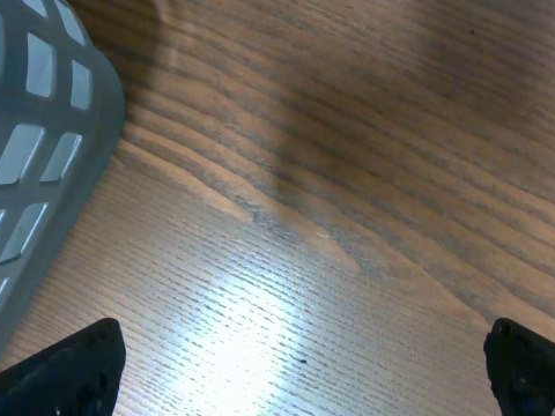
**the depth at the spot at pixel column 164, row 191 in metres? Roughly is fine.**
0.21 m

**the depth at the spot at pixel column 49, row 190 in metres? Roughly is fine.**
0.17 m

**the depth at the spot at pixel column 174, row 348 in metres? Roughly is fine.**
0.21 m

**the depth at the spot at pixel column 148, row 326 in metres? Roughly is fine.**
0.21 m

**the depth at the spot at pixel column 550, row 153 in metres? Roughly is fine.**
0.17 m

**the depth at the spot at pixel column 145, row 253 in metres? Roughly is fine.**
0.21 m

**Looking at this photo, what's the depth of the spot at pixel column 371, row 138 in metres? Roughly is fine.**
0.19 m

